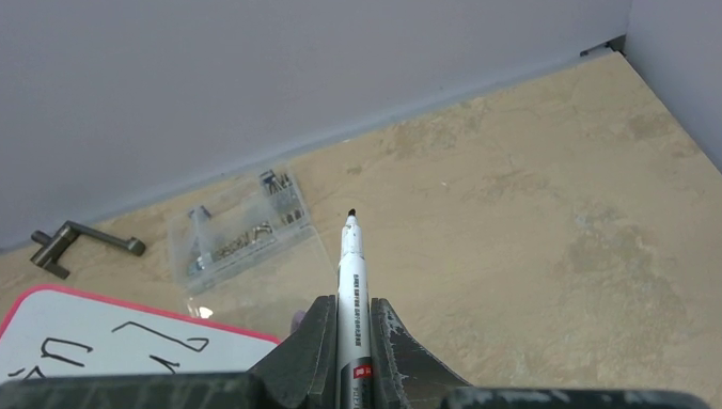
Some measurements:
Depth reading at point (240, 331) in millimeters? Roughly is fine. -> Estimated at 494 mm.
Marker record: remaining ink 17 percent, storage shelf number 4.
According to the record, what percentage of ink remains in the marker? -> The marker has 17 percent of its ink remaining.
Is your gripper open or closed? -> Closed around a marker
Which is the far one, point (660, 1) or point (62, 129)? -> Point (62, 129), it's more distant.
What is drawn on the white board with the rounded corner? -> It has dark, hand-drawn strokes on it.
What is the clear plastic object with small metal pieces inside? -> A small parts organizer box
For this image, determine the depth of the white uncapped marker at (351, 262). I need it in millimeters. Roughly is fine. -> It's about 152 mm away.
